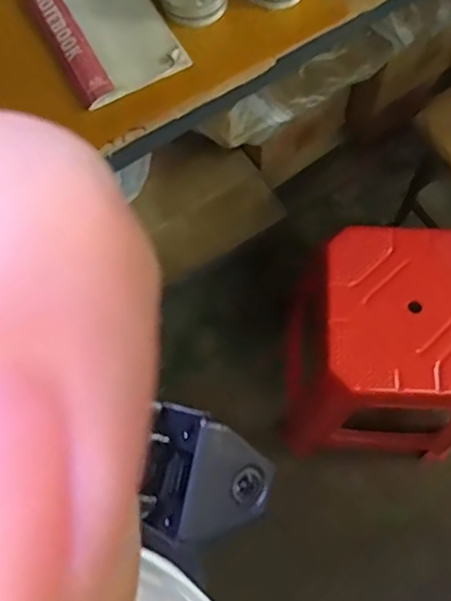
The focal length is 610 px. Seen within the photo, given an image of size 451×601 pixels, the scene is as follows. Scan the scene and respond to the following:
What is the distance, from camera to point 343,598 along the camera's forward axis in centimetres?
124.7

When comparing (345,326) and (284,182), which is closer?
(345,326)

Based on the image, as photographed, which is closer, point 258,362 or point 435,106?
point 435,106

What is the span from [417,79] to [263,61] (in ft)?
1.827

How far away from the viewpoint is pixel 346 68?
1029 mm

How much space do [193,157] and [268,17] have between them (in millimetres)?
497

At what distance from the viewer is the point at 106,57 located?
30.45 inches

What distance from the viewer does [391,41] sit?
1.015m

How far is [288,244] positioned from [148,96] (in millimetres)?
656

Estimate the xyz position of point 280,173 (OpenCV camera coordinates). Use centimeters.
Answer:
(12.0, -28.1, 132.6)

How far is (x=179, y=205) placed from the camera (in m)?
1.255

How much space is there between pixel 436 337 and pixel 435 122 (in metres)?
0.366

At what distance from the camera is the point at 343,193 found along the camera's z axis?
4.665 feet

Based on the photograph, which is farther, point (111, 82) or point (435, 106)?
point (435, 106)

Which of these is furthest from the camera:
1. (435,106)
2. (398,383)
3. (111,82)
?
(435,106)

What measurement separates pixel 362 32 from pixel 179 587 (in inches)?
35.43

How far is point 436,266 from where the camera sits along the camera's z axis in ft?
3.045

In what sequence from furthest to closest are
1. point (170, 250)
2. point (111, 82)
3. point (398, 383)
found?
point (170, 250)
point (398, 383)
point (111, 82)

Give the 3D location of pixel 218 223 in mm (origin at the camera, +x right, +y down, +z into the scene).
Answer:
(-14, -160, 1253)

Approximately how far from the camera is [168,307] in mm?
1361

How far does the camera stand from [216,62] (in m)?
0.783

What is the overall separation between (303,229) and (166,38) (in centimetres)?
69.0

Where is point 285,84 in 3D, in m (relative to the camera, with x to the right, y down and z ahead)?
(0.103, -0.369, 1.019)
